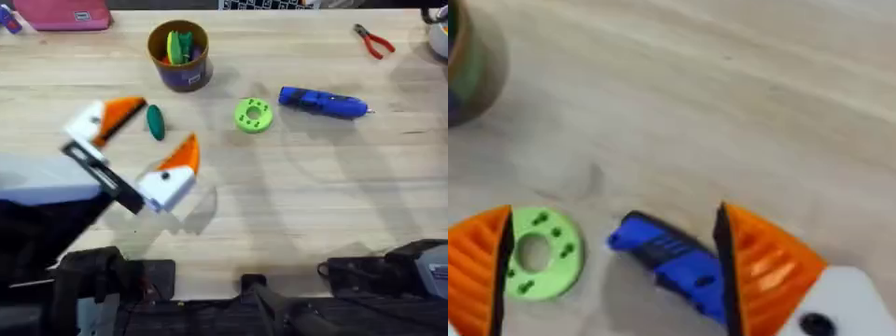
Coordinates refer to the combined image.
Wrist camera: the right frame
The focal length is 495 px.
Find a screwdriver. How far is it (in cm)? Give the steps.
Pixel: (670, 262)
Edge pixels: (662, 286), (695, 238)
Span in the image = √((695 - 662)² + (286 - 238)²) = 58 px
Actual span ≈ 5.2 cm
Depth = focal length × actual span / span in the image = 495 × 5.2 / 58 = 44.4 cm
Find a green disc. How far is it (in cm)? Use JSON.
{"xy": [536, 252], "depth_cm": 47.7}
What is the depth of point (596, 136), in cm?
49.6
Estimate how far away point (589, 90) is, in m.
0.505
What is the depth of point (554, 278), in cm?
45.3
